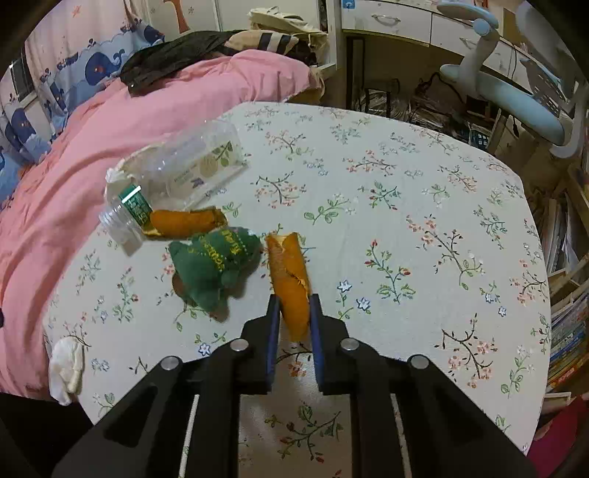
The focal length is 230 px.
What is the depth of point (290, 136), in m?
0.265
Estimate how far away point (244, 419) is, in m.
0.099
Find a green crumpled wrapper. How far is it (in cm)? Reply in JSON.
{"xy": [217, 261], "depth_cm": 13.7}
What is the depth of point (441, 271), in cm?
14.3
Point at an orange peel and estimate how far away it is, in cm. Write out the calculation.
Location: (289, 272)
Edge pixels: (273, 291), (309, 282)
Apparent span = sqrt((309 - 273)^2 + (291 - 282)^2) = 37 px
Physical span: about 2.1 cm
Depth = focal length * physical span / apparent span = 230 * 2.1 / 37 = 13.1 cm
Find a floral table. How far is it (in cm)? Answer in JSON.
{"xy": [423, 206], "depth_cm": 18.2}
